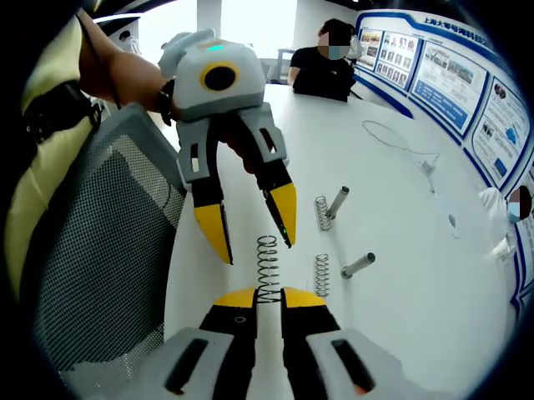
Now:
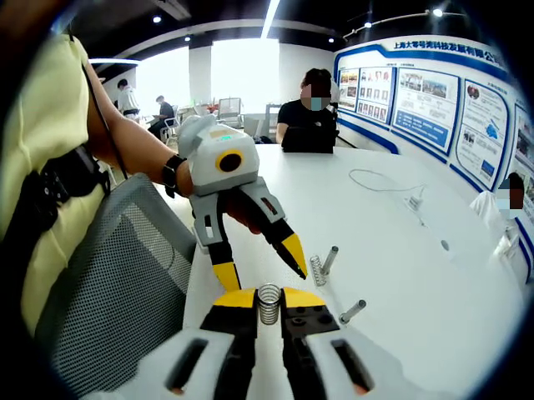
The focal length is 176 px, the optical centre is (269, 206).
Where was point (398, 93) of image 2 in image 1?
[421, 64]
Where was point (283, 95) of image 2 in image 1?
[298, 43]
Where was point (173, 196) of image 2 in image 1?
[169, 124]
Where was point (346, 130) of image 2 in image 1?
[362, 87]
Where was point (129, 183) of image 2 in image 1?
[121, 114]
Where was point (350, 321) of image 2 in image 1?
[353, 275]
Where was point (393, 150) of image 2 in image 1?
[408, 116]
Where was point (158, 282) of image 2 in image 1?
[151, 218]
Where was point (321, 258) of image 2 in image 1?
[328, 200]
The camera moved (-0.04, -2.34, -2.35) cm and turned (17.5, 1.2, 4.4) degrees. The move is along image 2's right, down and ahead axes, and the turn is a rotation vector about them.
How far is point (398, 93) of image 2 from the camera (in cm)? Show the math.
In image 1: (421, 64)
Lens distortion: too large to triangulate
Depth ≈ 173.1 cm
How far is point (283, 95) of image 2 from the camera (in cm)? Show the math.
In image 1: (298, 43)
Lens distortion: too large to triangulate
Depth ≈ 380.7 cm
